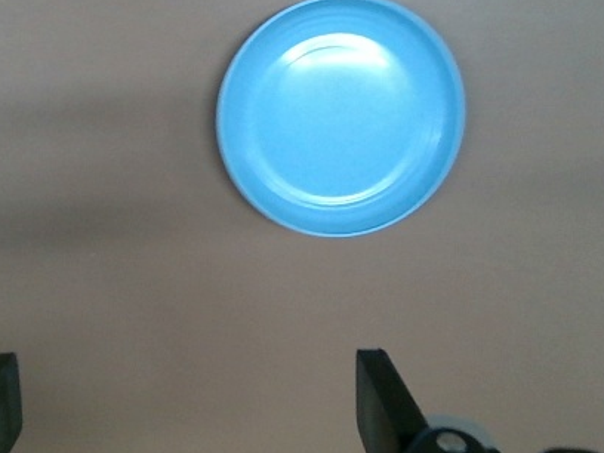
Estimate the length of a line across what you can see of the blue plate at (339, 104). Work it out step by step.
Real span ≈ 20.0 cm
Opposite edges: (216, 116), (464, 116)
Apparent span = 464 − 216 = 248 px
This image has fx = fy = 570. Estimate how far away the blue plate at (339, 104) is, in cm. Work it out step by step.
Distance = focal length × real span ÷ apparent span = 570 × 20.0 ÷ 248 = 46.0 cm
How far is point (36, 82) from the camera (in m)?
0.483
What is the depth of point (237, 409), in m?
0.542
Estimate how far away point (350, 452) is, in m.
0.550
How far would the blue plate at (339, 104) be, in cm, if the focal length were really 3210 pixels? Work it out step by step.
Distance = focal length × real span ÷ apparent span = 3210 × 20.0 ÷ 248 = 258.9 cm
